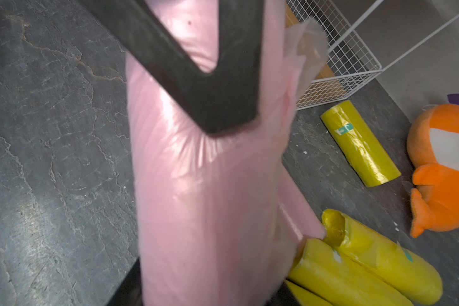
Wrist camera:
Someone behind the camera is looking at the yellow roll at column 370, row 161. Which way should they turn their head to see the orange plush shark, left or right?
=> right
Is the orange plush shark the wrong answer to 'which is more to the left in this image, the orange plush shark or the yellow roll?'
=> yes
